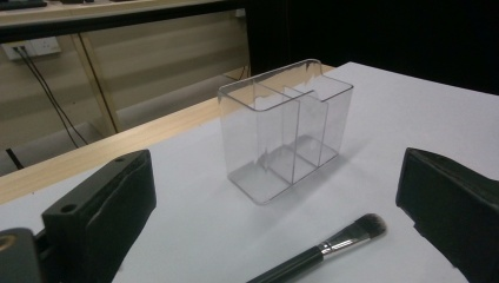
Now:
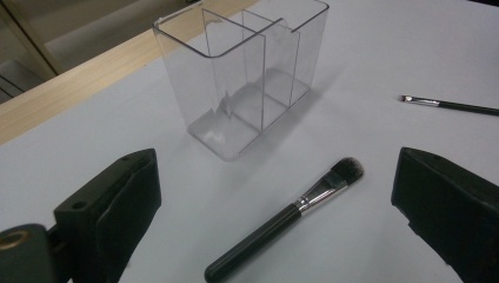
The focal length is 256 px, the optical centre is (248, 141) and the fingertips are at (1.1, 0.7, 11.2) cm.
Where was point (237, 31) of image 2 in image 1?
[278, 99]
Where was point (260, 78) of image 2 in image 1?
[293, 141]
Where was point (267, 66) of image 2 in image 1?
[300, 133]
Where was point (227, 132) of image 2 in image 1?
[262, 181]
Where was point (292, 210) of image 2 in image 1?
[314, 252]
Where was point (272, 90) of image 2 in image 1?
[303, 151]
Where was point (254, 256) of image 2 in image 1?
out of view
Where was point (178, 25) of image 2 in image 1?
[236, 92]
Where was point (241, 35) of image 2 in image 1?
[281, 102]
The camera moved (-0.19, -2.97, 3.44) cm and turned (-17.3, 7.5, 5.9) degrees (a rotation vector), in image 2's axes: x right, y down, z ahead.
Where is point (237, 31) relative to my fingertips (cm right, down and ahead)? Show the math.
Same point in image 1: (278, 99)
Lens distortion: small
Without the rotation = (278, 99) rotated by (17.3, -7.5, -5.9) degrees = (236, 12)
Parallax in y = 12 - 31 = -19 px
Pixels from centre = 12 - 141 = -129 px
Depth = (focal length * move down - pixels from centre * move ahead) / parallax = (256 * (-2.97) - (-129) * 3.44) / (-19) = (-760.32 - (-443.76)) / (-19) = -316.56 / (-19) = 16.7 cm
Right of the camera = (x - centre x) * depth / focal length = (237 - 248) * 16.7 / 256 = -0.7 cm
Down from the camera = (y - centre y) * depth / focal length = (31 - 141) * 16.7 / 256 = -7.2 cm
Offset = (right, down, depth) - fingertips = (-0.7, -7.2, 16.7) - (1.1, 0.7, 11.2) = (-1.8, -7.9, 5.5) cm
Between the fingers? no
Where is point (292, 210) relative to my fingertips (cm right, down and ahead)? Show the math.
Same point in image 1: (314, 252)
Lens distortion: small
Without the rotation = (314, 252) rotated by (17.3, -7.5, -5.9) degrees = (282, 162)
Parallax in y = 162 - 210 = -48 px
Pixels from centre = 162 - 141 = 21 px
Depth = (focal length * move down - pixels from centre * move ahead) / parallax = (256 * (-2.97) - 21 * 3.44) / (-48) = (-760.32 - 72.24) / (-48) = -832.56 / (-48) = 17.3 cm
Right of the camera = (x - centre x) * depth / focal length = (292 - 248) * 17.3 / 256 = 3.0 cm
Down from the camera = (y - centre y) * depth / focal length = (210 - 141) * 17.3 / 256 = 4.7 cm
Offset = (right, down, depth) - fingertips = (3.0, 4.7, 17.3) - (1.1, 0.7, 11.2) = (1.9, 4.0, 6.1) cm
Between the fingers? no
